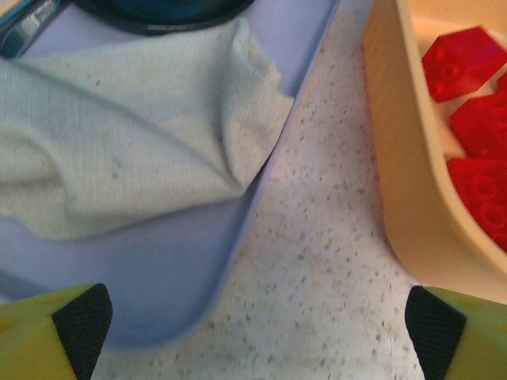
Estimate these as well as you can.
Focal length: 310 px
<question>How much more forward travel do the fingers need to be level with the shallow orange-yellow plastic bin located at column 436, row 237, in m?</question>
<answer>The shallow orange-yellow plastic bin located at column 436, row 237: 0.033m.</answer>
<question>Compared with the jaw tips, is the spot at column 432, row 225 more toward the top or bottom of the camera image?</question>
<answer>The spot at column 432, row 225 is closer to the top edge than the jaw tips.</answer>
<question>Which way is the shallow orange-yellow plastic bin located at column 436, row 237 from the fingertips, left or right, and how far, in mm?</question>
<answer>71mm right, roughly.</answer>
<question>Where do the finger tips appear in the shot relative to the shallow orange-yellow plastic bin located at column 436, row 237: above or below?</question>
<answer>In the shot, the finger tips are below the shallow orange-yellow plastic bin located at column 436, row 237.</answer>
